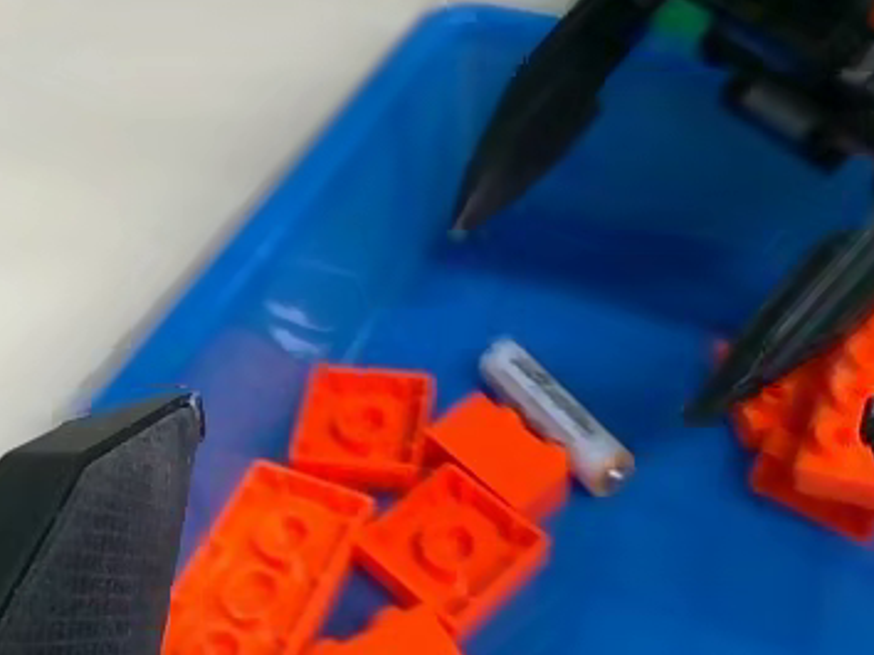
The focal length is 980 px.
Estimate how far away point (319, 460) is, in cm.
22.9
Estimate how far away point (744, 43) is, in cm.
21.7
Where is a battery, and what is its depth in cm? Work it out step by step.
Position in the image: (509, 371)
Opposite edges: (487, 349), (622, 484)
Size in the image = √((622 − 487)² + (484 − 349)²) = 191 px
Actual size ≈ 4.9 cm
Distance from the camera = focal length × actual size / size in the image = 980 × 4.9 / 191 = 25.1 cm
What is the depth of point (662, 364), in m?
0.27
